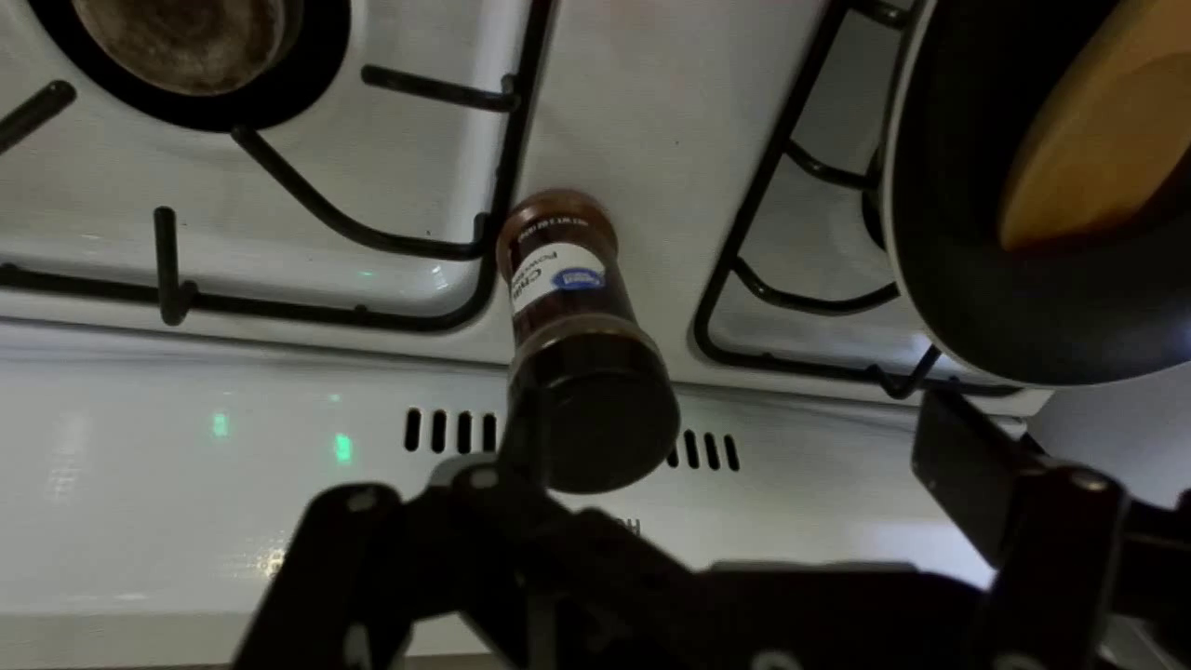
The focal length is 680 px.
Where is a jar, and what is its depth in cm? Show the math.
Pixel: (589, 368)
Opposite edges: (512, 363), (634, 322)
Span in pixels = √((634 - 512)² + (363 - 322)²) = 129 px
Actual span ≈ 3.8 cm
Depth = focal length · actual span / span in pixels = 680 · 3.8 / 129 = 20.0 cm
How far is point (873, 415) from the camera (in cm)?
39.0
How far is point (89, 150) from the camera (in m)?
0.251
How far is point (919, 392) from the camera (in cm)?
38.9
